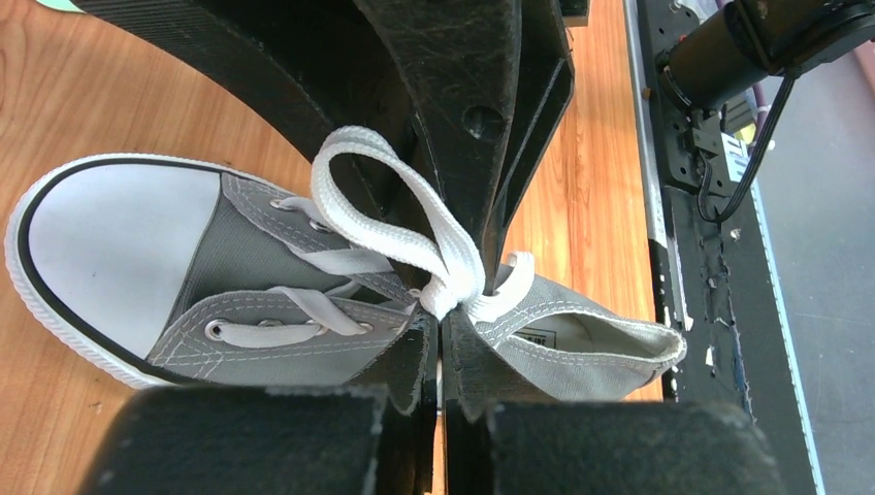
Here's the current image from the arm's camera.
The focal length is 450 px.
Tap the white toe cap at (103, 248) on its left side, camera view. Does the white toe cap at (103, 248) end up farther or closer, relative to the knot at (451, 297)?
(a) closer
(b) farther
(a)
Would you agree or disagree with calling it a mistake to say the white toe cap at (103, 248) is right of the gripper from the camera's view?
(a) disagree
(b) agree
(b)
